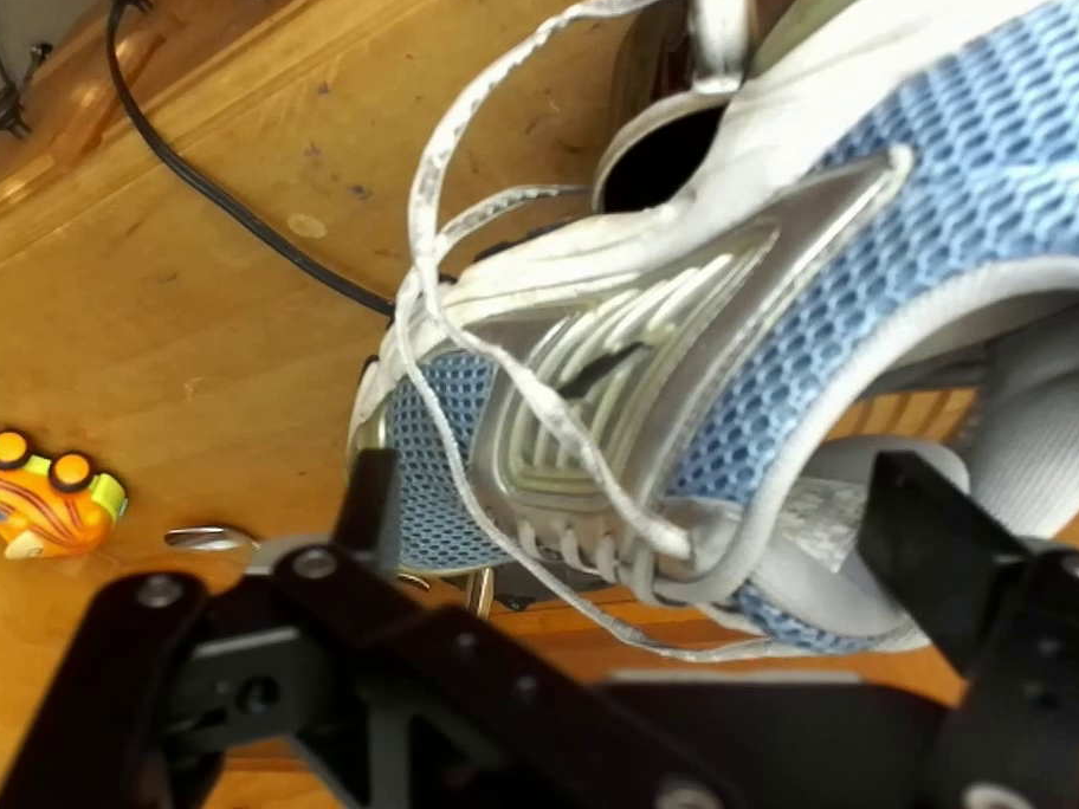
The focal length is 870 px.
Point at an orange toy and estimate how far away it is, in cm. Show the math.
Position in the image: (23, 499)
Opposite edges: (6, 556), (43, 454)
Size in pixels = sqrt((43 - 6)**2 + (556 - 454)**2) = 109 px
Real size ~ 7.6 cm
Distance from the camera = focal length * real size / size in pixels = 870 * 7.6 / 109 = 60.7 cm
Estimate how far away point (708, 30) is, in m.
0.19
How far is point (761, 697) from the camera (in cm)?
9.3
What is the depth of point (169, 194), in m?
0.38
